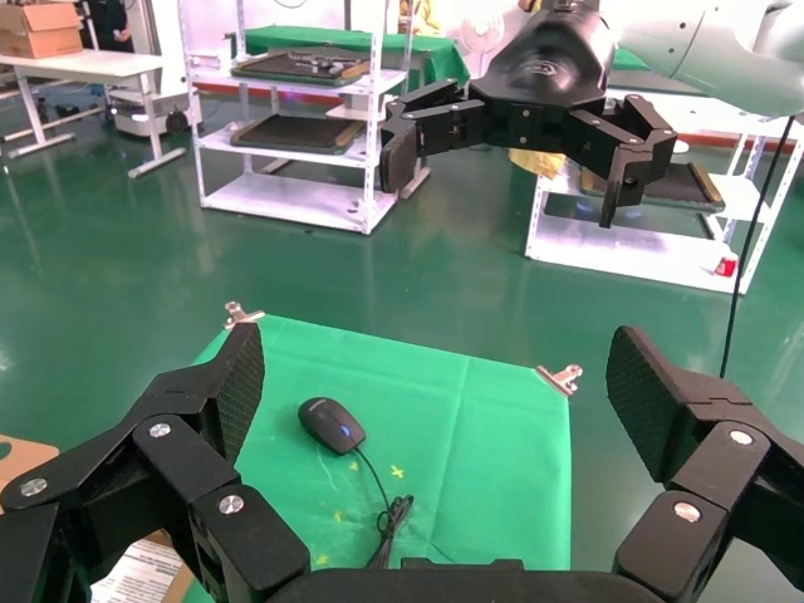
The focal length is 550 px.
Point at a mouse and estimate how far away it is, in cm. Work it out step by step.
Pixel: (328, 421)
Endpoints: (315, 439), (344, 410)
Size in the image = sqrt((344 - 315)^2 + (439 - 410)^2) = 41 px
Physical size ≈ 5.4 cm
Distance from the camera = focal length * physical size / size in the image = 550 * 5.4 / 41 = 72.4 cm
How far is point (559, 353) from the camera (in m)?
2.110
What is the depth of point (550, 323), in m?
2.267
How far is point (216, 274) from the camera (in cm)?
245.1
